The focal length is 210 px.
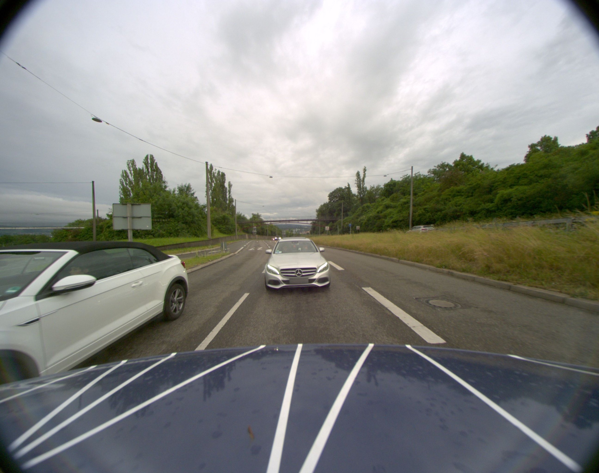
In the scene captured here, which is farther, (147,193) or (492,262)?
(147,193)

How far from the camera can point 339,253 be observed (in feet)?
57.2

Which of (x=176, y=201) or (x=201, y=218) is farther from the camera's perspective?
(x=201, y=218)

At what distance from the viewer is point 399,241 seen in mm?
13507

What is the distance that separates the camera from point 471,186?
30.0 metres

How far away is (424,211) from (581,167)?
15.3m

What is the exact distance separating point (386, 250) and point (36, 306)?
43.5ft

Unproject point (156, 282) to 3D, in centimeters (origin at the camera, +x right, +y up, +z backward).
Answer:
(-240, -72, -350)

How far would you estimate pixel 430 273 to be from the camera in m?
8.06

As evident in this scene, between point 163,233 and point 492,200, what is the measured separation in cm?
4221

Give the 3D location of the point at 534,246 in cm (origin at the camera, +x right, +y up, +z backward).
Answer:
(666, -22, -599)

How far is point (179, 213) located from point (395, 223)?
38.1m

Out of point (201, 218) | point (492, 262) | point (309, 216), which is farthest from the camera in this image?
point (309, 216)

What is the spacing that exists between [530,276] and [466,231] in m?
4.71

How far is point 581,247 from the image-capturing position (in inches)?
225

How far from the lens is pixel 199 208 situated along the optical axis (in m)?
34.2

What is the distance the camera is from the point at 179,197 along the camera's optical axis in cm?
3315

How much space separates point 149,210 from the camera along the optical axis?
1218 cm

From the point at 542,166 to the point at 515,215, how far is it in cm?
780

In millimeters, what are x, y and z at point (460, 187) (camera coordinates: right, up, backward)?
(23683, 7584, -31165)

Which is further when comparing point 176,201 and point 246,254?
point 176,201

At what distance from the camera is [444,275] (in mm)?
7334

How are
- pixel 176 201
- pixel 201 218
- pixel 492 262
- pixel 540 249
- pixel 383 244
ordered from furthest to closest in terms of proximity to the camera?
pixel 201 218 > pixel 176 201 > pixel 383 244 > pixel 492 262 > pixel 540 249
